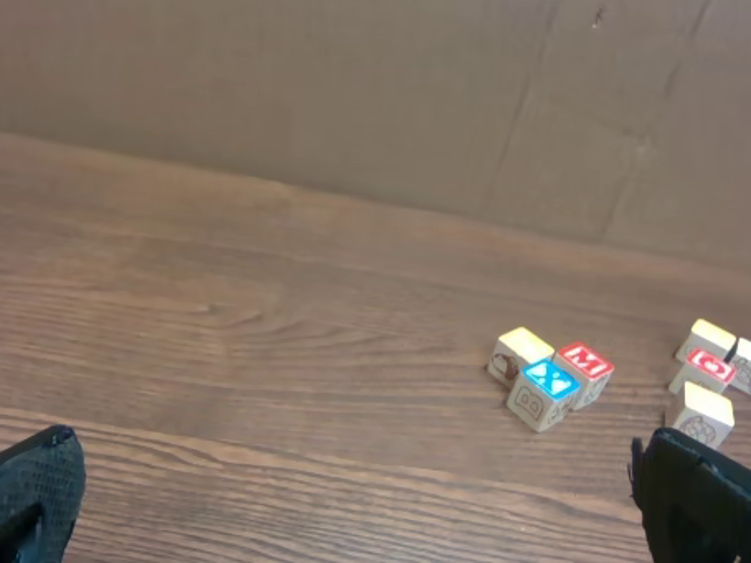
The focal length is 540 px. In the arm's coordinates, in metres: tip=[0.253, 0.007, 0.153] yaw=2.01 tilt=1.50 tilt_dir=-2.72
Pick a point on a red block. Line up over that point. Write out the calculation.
Red block: pixel (585, 362)
Spot straight below the gripper: below the picture
Error right in the picture ≈ 0.189 m
Error up in the picture ≈ 0.218 m
Picture right, in the arm's axes = (cos(yaw), sin(yaw)) = (cos(2.01), sin(2.01)) = (-0.425, 0.905)
Picture up, in the arm's axes = (-sin(yaw), cos(yaw)) = (-0.905, -0.425)
Move = error right × picture right + error up × picture up = 0.189 × (-0.425, 0.905) + 0.218 × (-0.905, -0.425) = (-0.278, 0.078) m
Goal = tip + move = (0.253, 0.007) + (-0.278, 0.078) = (-0.025, 0.085) m
Length of the move = √((-0.278)² + 0.078²) = 0.289 m
Lined up already (within 0.02 m)? 0.289 ≥ 0.02, so no
